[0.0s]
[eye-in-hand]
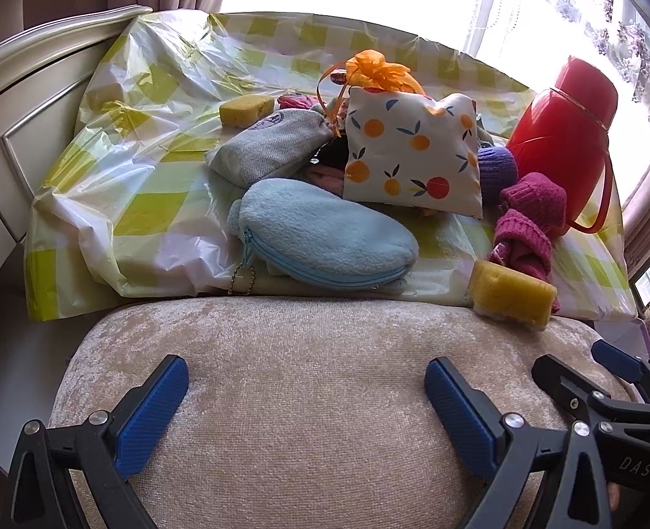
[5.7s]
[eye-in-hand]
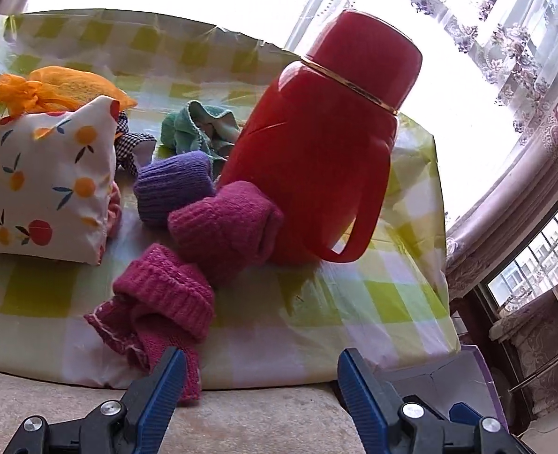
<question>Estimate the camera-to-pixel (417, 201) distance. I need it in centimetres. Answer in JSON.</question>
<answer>{"answer_cm": 42.2}</answer>
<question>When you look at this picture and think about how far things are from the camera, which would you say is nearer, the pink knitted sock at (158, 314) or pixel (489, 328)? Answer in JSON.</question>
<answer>{"answer": "pink knitted sock at (158, 314)"}</answer>
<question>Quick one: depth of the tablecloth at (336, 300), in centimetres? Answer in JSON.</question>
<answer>{"answer_cm": 26.7}</answer>
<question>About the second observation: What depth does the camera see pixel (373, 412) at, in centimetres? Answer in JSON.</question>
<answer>{"answer_cm": 7.1}</answer>
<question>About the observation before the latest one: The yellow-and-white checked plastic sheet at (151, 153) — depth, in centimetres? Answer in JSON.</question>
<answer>{"answer_cm": 24.7}</answer>
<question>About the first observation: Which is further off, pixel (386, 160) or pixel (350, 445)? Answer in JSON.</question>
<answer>{"answer": "pixel (386, 160)"}</answer>
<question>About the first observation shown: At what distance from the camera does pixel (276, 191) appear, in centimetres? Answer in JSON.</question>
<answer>{"answer_cm": 17.2}</answer>
